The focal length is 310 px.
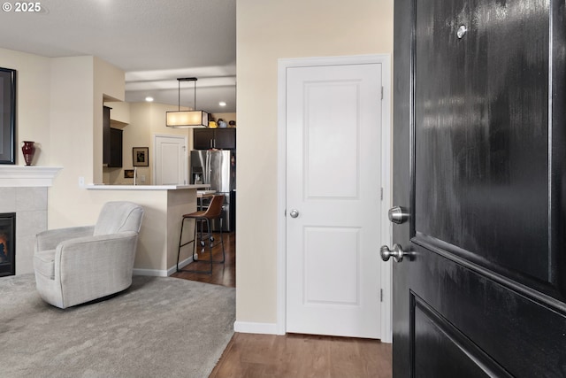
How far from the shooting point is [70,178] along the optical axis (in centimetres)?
393

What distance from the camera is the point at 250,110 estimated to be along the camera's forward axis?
7.80 feet

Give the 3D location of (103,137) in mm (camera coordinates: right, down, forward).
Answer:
(-2483, -708, 4324)

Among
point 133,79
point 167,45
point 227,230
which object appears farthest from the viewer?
point 227,230

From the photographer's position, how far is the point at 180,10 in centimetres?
285

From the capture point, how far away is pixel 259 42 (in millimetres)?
2361

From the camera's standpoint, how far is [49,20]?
306 cm

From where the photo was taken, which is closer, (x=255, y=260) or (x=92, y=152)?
(x=255, y=260)

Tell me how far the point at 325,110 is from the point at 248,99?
0.59 metres

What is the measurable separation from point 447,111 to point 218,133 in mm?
6824

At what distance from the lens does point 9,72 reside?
3.70 metres

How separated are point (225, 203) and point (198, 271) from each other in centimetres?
303

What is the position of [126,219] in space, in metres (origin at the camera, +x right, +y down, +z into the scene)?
(-1.58, 0.30, 3.17)

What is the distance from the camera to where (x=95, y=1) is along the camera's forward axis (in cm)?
272

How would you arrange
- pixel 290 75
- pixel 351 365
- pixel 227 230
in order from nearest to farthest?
1. pixel 351 365
2. pixel 290 75
3. pixel 227 230

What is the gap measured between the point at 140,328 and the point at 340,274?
1.57 meters

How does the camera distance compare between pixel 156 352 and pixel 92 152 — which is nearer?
pixel 156 352

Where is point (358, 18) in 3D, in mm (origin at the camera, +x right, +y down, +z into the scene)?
(545, -1230, 2258)

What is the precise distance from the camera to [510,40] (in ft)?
1.48

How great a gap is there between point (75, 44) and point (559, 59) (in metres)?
4.46

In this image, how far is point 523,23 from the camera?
0.42 meters

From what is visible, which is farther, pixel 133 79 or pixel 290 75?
pixel 133 79

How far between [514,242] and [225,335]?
2.24m
